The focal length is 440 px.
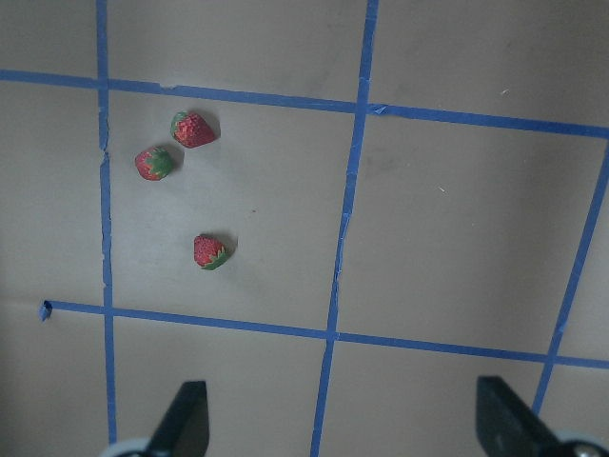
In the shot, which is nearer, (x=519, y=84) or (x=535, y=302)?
(x=519, y=84)

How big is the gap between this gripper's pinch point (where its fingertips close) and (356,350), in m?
0.329

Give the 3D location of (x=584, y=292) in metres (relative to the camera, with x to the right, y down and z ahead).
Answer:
(0.283, 0.064, 0.448)

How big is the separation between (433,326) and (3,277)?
46.5 centimetres

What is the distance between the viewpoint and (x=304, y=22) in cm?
39.1

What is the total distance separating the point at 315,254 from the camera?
17.75 inches

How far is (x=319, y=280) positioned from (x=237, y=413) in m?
0.192

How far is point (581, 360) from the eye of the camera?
469 millimetres

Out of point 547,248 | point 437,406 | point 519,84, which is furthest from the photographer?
point 437,406

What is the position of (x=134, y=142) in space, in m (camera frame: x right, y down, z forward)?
(-0.166, -0.085, 0.429)

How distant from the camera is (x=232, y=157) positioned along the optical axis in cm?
42.8

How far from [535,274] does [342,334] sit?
20.6 centimetres

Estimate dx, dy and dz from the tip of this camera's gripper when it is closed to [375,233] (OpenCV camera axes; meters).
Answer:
(0.057, -0.054, 0.281)

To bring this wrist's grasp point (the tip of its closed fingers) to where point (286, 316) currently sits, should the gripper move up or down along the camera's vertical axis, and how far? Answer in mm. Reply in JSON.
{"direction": "down", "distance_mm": 34}

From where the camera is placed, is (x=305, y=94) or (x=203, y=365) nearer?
(x=305, y=94)

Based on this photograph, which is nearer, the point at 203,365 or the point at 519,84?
the point at 519,84

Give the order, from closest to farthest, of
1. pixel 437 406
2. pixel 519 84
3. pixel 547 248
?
1. pixel 519 84
2. pixel 547 248
3. pixel 437 406

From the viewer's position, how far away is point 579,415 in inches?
19.22

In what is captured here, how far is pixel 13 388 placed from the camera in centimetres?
51.6

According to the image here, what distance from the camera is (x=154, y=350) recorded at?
49.1 cm

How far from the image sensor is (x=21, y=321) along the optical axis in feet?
1.606

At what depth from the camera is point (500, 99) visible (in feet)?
1.315

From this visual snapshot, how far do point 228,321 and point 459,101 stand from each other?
0.319m

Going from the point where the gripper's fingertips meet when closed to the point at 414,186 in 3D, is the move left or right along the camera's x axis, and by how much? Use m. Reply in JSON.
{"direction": "right", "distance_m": 0.092}

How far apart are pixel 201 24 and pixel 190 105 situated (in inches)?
2.82

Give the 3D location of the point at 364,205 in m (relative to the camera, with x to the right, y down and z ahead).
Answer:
(0.058, -0.025, 0.434)

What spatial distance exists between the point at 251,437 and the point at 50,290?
0.918 ft
